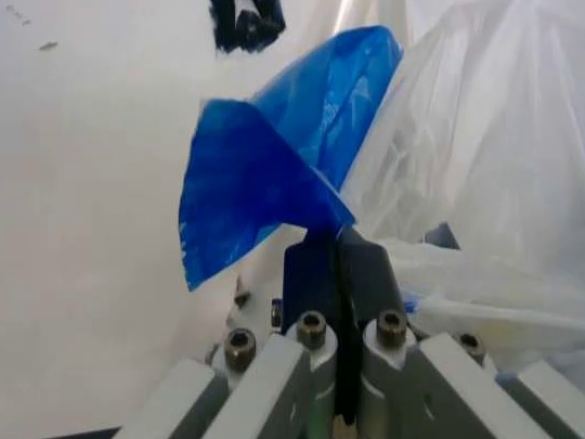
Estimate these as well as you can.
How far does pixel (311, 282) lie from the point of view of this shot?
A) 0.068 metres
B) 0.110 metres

B)

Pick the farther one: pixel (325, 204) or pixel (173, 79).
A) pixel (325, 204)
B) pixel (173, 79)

B)

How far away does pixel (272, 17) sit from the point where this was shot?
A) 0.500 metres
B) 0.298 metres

B)

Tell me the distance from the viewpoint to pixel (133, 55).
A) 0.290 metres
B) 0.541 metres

A)

